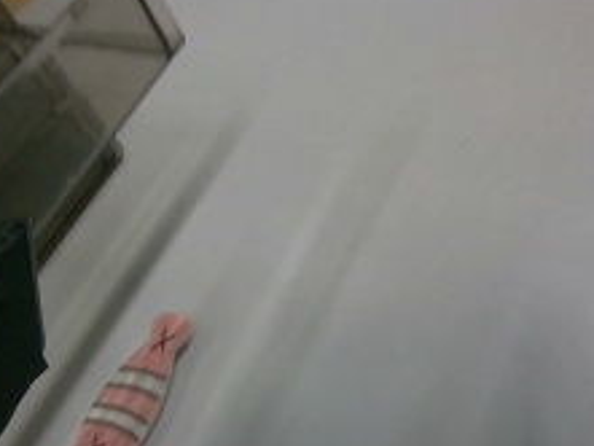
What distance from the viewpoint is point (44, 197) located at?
13.1 centimetres

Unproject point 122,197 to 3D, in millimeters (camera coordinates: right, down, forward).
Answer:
(-71, -10, 233)

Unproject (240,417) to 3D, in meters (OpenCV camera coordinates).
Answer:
(-0.016, 0.055, 0.163)

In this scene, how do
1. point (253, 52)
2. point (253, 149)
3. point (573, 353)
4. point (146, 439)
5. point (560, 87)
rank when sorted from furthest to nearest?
point (253, 52) → point (253, 149) → point (560, 87) → point (146, 439) → point (573, 353)

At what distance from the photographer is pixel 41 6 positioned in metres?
0.16

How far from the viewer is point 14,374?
7.8 centimetres

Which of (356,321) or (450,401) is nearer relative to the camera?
(450,401)

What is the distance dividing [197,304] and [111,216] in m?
0.06

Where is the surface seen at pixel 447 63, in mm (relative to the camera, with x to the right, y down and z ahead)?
(56, -60, 219)

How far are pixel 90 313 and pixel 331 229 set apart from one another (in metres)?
0.09

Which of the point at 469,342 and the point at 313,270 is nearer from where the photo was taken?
the point at 469,342

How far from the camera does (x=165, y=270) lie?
7.98 inches

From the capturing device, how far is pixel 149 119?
0.26 meters

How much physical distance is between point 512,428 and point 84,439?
12.0cm

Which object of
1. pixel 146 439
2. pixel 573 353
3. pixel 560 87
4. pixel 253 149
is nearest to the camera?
pixel 573 353

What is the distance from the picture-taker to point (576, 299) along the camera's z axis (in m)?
0.15

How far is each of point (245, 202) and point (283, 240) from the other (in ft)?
0.08

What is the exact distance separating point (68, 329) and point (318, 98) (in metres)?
0.13

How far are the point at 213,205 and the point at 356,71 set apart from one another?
0.08 meters

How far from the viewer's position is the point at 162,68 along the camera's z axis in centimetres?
15.4

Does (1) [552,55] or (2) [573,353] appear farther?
(1) [552,55]

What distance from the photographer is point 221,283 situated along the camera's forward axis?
19.2 centimetres

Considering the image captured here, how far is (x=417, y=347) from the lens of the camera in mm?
159
